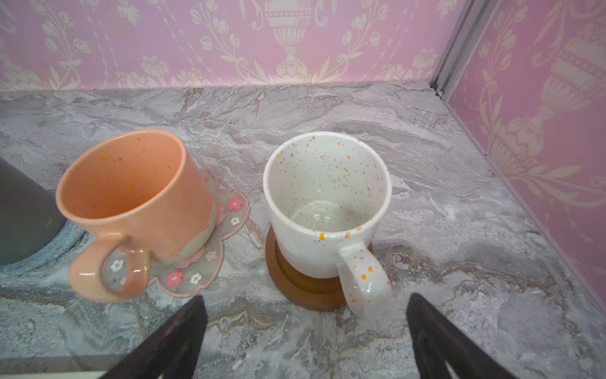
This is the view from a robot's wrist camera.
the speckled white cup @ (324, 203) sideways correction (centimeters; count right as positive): +2.5
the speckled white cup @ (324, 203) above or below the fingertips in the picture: above
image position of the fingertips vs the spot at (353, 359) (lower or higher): higher
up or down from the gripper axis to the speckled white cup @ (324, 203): down
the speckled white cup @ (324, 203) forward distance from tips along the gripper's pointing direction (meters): 0.142
